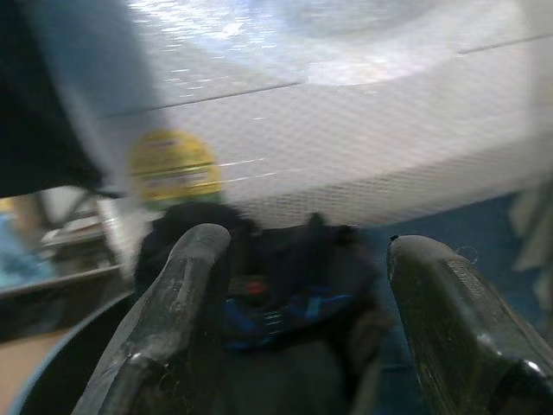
Input: hey which is further back, the surface at [237, 359] or the surface at [236, 84]
Output: For the surface at [237, 359] versus the surface at [236, 84], the deeper object is the surface at [236, 84].
Input: distance camera the surface at [182, 281]
[millimetres]
Output: As far as I can tell, the surface at [182, 281] is 67 millimeters from the camera.
Input: Work out how far the surface at [132, 233] is from the surface at [54, 49]. [millimetres]
Output: Straight-line distance, the surface at [132, 233] to the surface at [54, 49]: 170 millimeters.
